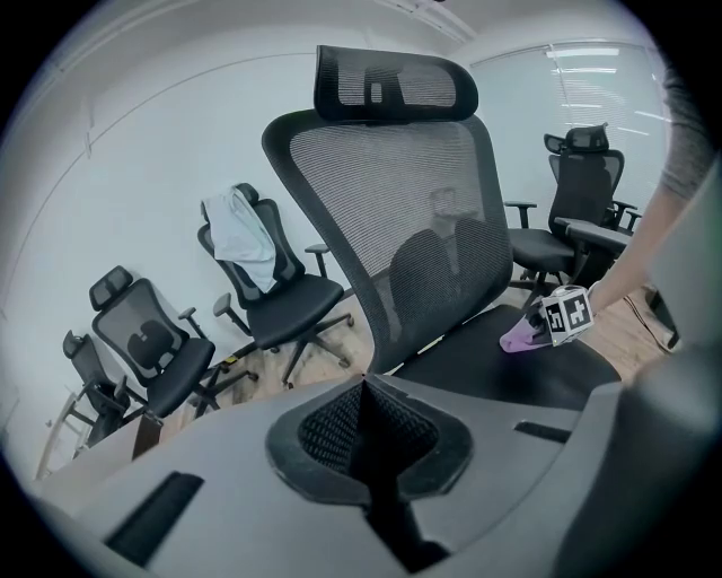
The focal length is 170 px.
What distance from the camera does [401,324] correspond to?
0.308 m

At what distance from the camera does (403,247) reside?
0.945 ft

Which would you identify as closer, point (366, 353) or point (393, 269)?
point (393, 269)

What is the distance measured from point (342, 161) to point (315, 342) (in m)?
0.967

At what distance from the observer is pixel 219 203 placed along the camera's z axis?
2.426 ft

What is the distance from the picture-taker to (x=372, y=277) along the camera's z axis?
27.8 cm

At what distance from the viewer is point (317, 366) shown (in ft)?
3.339

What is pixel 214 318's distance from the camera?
1.031m

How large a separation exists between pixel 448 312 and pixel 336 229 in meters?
0.284

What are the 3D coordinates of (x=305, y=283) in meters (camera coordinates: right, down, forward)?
(-0.350, -0.049, 1.019)

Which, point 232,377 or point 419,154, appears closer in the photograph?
point 419,154

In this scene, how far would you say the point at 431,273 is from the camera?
313 mm

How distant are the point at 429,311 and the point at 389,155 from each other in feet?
0.999

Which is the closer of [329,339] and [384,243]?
[384,243]

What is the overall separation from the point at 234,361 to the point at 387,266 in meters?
1.582

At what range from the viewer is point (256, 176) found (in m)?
0.859

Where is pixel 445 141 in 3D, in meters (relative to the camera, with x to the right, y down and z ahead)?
(0.176, -0.320, 0.272)

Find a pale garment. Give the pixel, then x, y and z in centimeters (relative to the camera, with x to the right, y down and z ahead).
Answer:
[239,237], at (-69.1, -30.7, 82.3)

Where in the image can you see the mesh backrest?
(395, 203)
